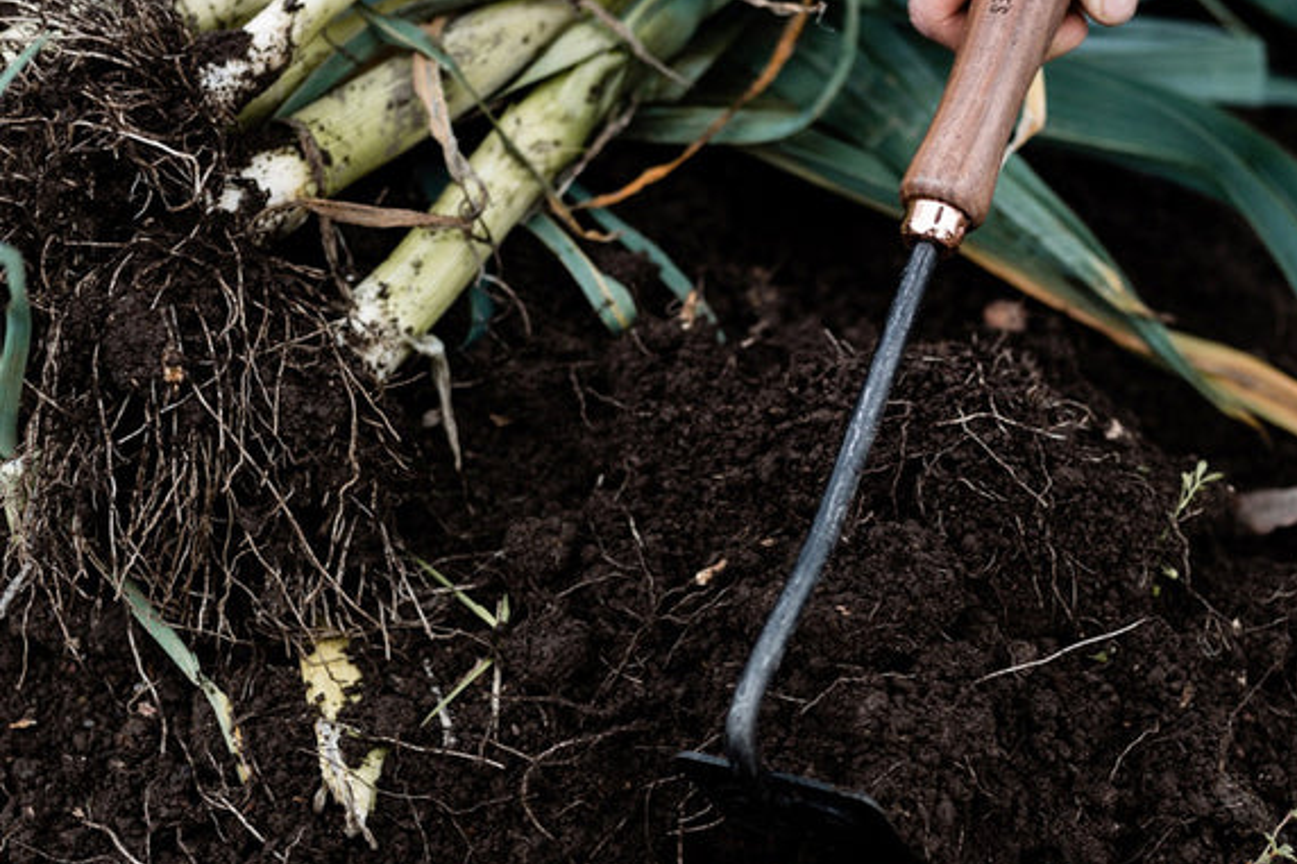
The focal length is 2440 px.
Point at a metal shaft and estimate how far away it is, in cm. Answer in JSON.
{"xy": [828, 515], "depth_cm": 76.3}
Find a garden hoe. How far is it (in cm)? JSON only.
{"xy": [926, 227], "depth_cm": 77.4}
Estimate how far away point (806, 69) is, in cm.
99.0
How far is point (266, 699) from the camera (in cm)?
83.1
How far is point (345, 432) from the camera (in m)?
0.85
